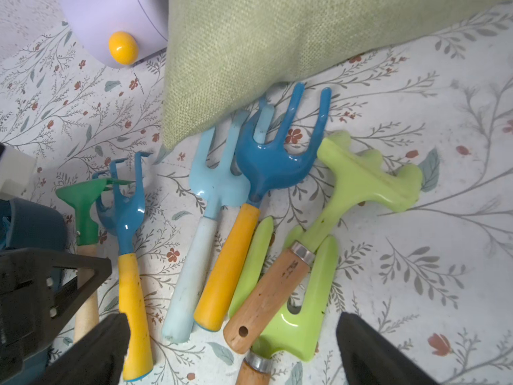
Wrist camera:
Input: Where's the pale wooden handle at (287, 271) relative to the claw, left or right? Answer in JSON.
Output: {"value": "right"}
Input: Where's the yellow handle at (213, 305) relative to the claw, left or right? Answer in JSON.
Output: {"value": "left"}
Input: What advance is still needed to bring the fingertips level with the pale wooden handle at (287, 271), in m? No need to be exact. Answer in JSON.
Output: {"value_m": 0.06}
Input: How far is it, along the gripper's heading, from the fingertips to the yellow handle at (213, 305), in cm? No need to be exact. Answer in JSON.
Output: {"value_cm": 7}
